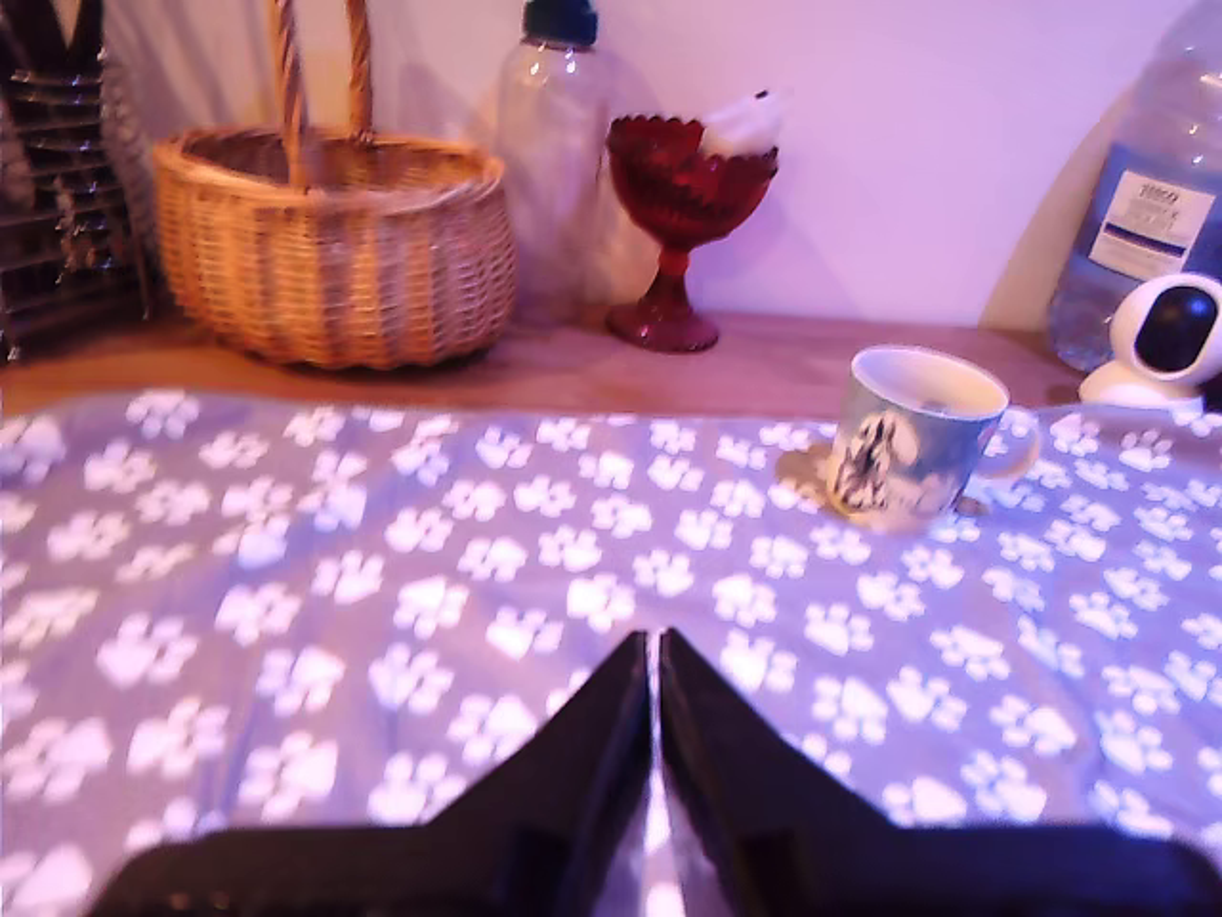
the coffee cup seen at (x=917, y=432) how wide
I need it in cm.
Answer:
about 7.4 centimeters
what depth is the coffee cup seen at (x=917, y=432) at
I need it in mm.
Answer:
about 441 millimeters
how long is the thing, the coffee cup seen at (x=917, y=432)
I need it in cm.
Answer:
about 10.8 centimeters
